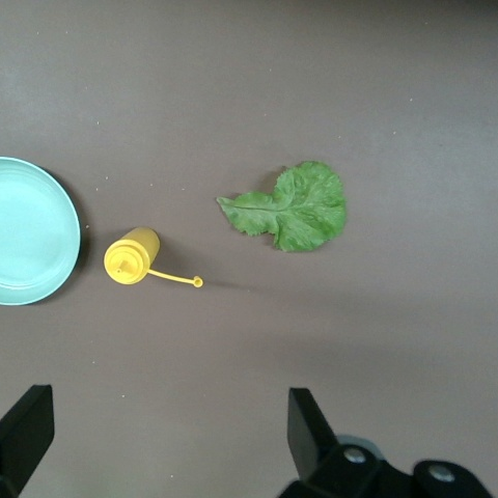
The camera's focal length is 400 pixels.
<question>What two moves in the plane perpendicular to the gripper's axis would put the TCP in line with the yellow squeeze bottle at (130, 256) in cm? Roughly is fine. Reply in plain English.</question>
<answer>To line the gripper up with the yellow squeeze bottle at (130, 256), it should move 6 centimeters left and 3 centimeters up.</answer>
<question>Is the gripper going to be short of the yellow squeeze bottle at (130, 256) even after moving 60 centimeters in the direction it points? Write 1 for yes and 0 for no.</question>
<answer>0</answer>
